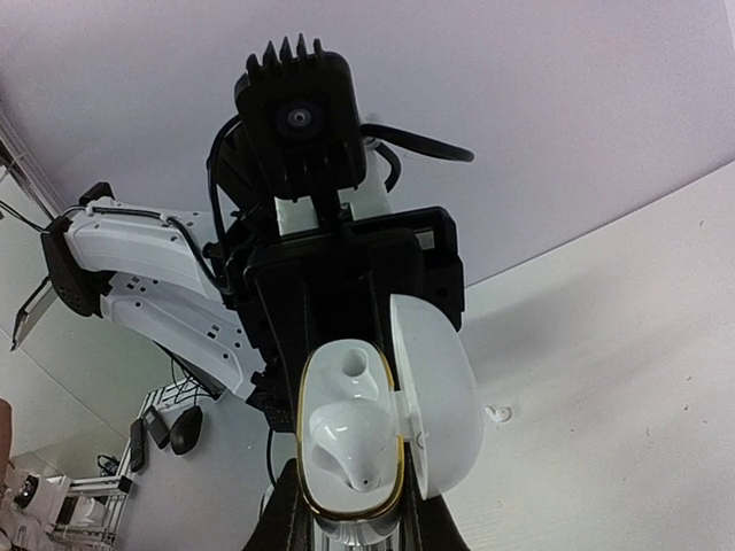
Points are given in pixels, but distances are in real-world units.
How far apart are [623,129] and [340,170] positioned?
1.679ft

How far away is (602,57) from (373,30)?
295 millimetres

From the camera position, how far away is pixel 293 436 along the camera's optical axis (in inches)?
20.69

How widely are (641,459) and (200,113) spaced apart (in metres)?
0.621

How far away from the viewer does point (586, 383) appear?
371 millimetres

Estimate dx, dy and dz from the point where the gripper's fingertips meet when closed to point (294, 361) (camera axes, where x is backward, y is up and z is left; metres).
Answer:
(-0.037, 0.023, 0.021)

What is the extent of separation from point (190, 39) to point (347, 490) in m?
0.499

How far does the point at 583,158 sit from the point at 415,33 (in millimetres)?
283

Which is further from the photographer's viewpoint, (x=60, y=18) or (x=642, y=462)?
(x=60, y=18)

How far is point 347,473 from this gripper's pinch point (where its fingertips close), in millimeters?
25

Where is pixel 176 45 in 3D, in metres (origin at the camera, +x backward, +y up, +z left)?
(-0.390, 0.282, 0.224)

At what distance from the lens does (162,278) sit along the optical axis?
308mm

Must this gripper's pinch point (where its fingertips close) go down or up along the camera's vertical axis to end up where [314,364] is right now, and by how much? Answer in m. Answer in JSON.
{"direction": "up", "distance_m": 0.032}

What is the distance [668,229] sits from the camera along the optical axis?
0.442m

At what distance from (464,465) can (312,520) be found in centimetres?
3.2

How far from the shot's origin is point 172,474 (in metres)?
0.585

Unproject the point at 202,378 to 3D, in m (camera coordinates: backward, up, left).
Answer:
(-0.677, -0.189, 0.291)

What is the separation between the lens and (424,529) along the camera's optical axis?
0.201 feet

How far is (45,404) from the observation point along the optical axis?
142.6cm

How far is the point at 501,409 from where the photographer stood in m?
0.407

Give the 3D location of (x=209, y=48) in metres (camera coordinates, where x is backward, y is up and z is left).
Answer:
(-0.397, 0.272, 0.180)

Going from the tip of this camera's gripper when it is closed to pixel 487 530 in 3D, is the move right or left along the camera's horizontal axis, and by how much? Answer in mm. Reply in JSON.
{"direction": "right", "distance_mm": 123}

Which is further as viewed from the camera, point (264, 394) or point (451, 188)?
point (451, 188)

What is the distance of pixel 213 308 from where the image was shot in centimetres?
39.9

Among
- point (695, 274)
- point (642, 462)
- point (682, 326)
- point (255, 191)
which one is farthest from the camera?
point (695, 274)

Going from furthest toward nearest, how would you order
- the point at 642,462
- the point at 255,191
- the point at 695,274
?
1. the point at 695,274
2. the point at 642,462
3. the point at 255,191

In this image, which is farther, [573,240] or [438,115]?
[573,240]
